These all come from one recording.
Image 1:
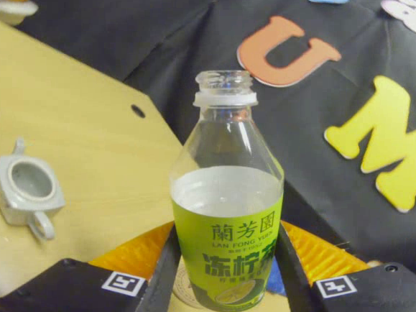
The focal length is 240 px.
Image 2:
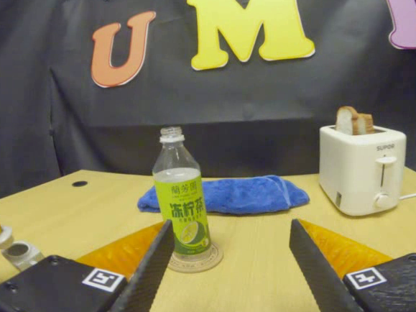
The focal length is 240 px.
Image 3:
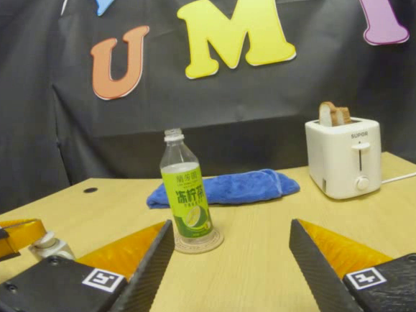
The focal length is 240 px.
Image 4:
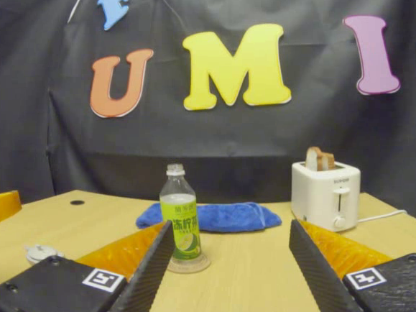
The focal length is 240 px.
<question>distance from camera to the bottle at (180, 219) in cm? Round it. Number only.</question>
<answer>36</answer>
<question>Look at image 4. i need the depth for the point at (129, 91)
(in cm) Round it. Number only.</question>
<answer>83</answer>
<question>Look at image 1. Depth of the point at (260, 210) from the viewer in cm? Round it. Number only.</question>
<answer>10</answer>
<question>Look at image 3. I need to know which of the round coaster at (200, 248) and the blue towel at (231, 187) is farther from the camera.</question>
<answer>blue towel</answer>
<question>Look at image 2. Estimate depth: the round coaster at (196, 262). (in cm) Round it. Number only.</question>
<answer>29</answer>
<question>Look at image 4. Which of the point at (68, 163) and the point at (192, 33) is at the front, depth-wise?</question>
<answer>point at (192, 33)</answer>
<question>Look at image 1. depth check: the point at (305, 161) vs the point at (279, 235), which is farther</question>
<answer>point at (305, 161)</answer>
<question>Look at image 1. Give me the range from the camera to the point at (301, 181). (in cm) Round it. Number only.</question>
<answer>56</answer>
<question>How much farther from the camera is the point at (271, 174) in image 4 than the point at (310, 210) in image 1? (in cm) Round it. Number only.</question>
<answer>14</answer>
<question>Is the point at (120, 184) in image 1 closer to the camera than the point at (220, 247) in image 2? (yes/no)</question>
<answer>No</answer>
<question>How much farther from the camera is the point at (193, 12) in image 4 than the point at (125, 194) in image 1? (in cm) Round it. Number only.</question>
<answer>35</answer>
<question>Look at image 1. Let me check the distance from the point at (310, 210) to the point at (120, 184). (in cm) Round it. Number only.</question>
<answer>45</answer>
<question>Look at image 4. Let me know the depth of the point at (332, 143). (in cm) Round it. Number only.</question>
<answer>60</answer>
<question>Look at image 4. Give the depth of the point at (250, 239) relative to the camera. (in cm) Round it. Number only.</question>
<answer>48</answer>
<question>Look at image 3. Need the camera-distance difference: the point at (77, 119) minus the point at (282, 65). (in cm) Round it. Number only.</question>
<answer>38</answer>
